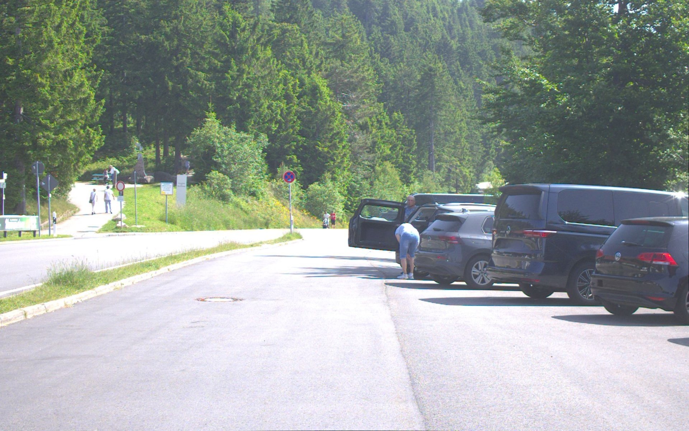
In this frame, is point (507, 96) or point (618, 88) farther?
point (507, 96)

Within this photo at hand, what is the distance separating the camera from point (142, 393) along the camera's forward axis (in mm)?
9613

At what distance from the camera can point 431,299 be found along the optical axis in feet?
65.0

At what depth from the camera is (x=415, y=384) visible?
10.1 m

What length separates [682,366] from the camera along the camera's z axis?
11.8 meters

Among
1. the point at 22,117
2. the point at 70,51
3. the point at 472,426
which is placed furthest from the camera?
the point at 22,117

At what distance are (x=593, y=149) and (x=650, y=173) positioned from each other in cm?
156

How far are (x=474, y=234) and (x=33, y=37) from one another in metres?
49.8

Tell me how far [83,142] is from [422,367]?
59.1 meters

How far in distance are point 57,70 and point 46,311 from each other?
5399 cm

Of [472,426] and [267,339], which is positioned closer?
[472,426]

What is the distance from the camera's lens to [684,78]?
1140 inches

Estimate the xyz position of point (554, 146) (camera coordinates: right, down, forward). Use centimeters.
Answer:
(573, -174, 3318)

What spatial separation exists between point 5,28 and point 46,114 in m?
5.60

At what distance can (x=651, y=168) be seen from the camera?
29.2m

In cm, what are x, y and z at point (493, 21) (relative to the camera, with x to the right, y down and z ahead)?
(485, -602, 3935)

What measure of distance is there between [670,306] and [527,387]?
654 centimetres

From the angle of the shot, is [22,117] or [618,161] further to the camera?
[22,117]

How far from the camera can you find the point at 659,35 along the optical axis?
3008 cm

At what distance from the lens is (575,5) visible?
31.6 meters

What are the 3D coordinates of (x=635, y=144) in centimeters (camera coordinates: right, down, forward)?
(692, -155, 2904)

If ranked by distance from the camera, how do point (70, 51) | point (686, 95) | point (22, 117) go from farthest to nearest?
point (22, 117) > point (70, 51) > point (686, 95)

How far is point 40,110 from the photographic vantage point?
255 ft
